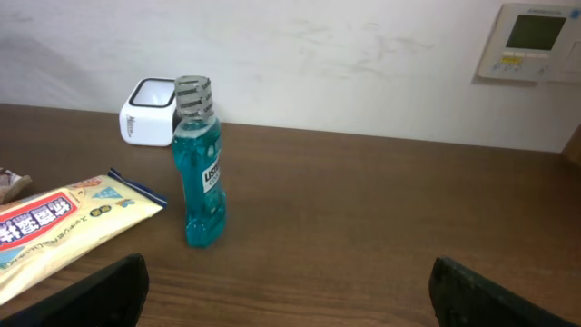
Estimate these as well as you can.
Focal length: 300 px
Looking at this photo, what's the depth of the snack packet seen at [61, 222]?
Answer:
11in
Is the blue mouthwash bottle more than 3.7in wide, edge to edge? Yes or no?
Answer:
No
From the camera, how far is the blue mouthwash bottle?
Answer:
10in
